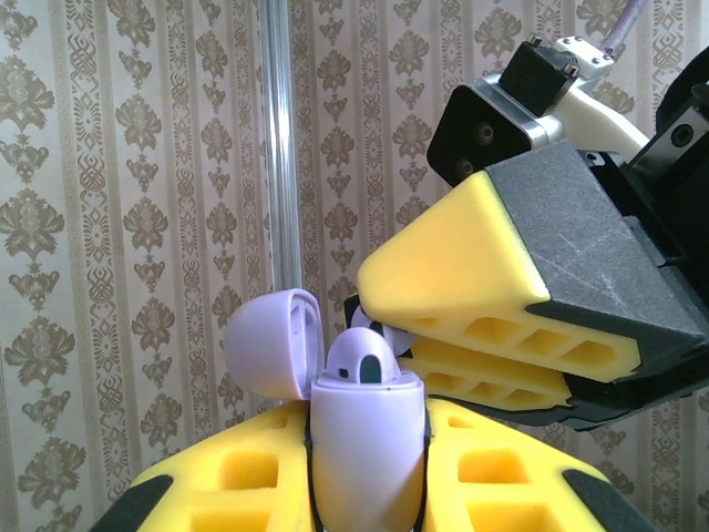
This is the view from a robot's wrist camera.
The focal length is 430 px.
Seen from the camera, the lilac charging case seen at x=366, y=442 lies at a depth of 6.6 cm.
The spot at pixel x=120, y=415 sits 54.1 cm from the camera.
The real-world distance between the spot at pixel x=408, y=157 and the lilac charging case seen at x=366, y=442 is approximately 69.5 cm.
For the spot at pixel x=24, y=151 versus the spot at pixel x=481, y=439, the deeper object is the spot at pixel x=24, y=151.
